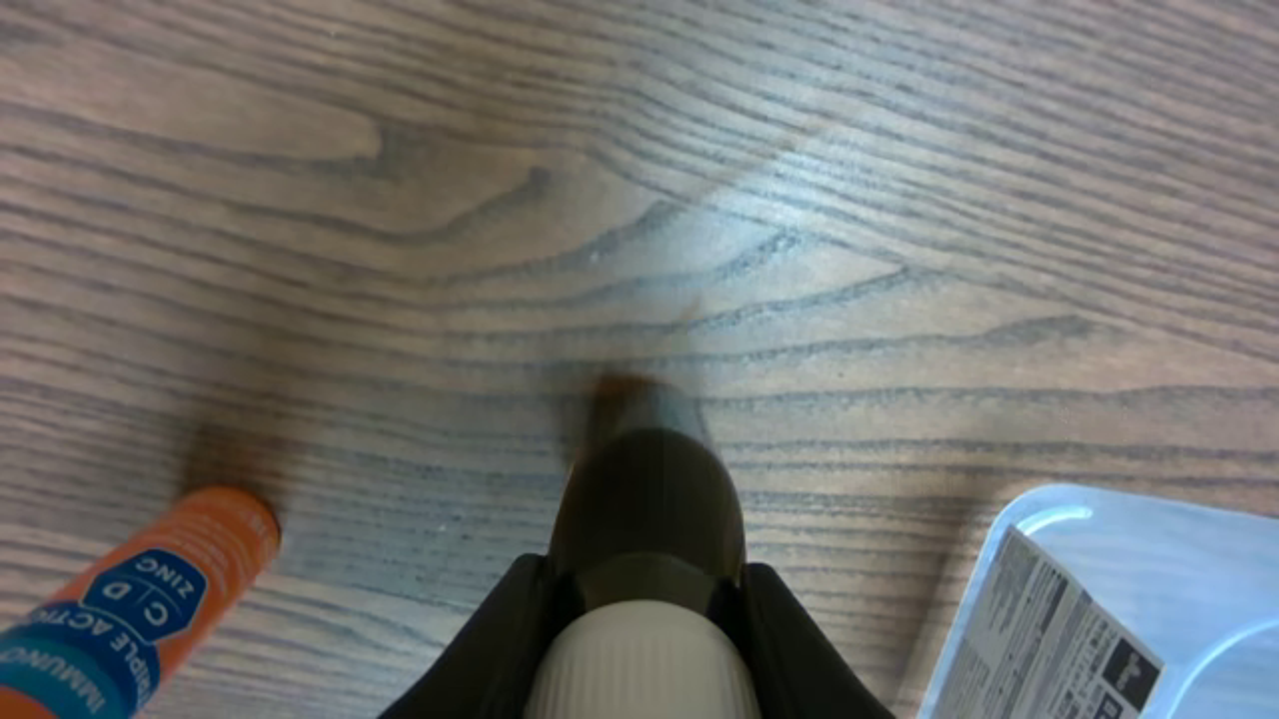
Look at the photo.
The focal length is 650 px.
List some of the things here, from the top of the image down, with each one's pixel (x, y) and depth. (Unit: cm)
white plastic container: [1198, 586]; 19.2 cm
orange and blue bottle: [104, 644]; 11.6 cm

